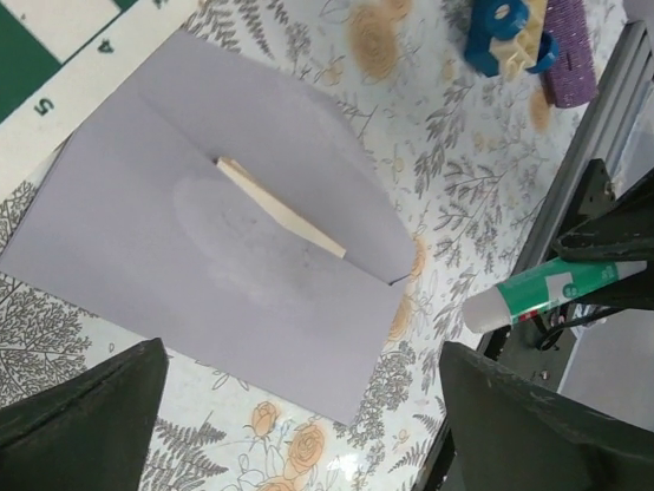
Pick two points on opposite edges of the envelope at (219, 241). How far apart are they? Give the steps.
True size ≈ 15.7 cm
Endpoints: (172, 347), (292, 78)
Size in the image = √((292 − 172)² + (347 − 78)²) = 295 px
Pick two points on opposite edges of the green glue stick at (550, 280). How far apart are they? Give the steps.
True size ≈ 1.8 cm
Endpoints: (543, 264), (560, 303)
Size in the image = √((560 − 543)² + (303 − 264)²) = 43 px
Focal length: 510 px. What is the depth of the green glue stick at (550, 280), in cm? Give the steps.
Depth = focal length × true size / size in the image = 510 × 1.8 / 43 = 21.3 cm
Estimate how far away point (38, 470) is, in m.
0.081
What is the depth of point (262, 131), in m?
0.267
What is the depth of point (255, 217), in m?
0.268
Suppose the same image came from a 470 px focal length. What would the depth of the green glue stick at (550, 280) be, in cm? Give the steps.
Depth = focal length × true size / size in the image = 470 × 1.8 / 43 = 19.7 cm
